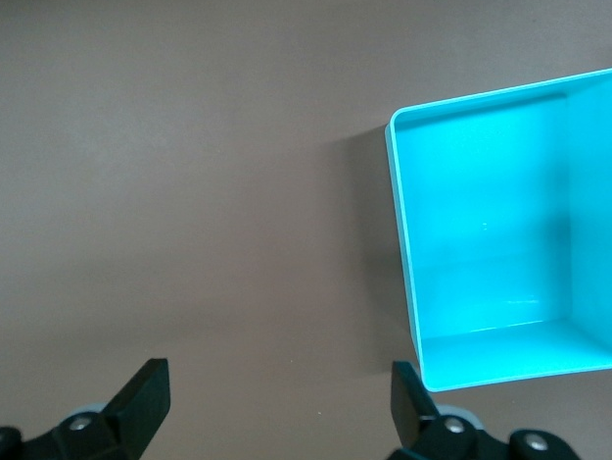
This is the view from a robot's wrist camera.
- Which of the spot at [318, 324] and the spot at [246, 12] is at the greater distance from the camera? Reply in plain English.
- Of the spot at [318, 324] and the spot at [246, 12], the more remote from the camera is the spot at [318, 324].
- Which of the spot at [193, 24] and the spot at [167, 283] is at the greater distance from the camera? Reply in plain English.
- Of the spot at [193, 24] and the spot at [167, 283], the more remote from the camera is the spot at [167, 283].
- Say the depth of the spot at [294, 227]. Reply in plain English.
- The spot at [294, 227] is at a depth of 50.5cm.
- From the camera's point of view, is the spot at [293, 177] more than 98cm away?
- no
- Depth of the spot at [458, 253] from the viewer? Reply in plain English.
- From where the picture was taken, the spot at [458, 253] is about 50.1cm away.
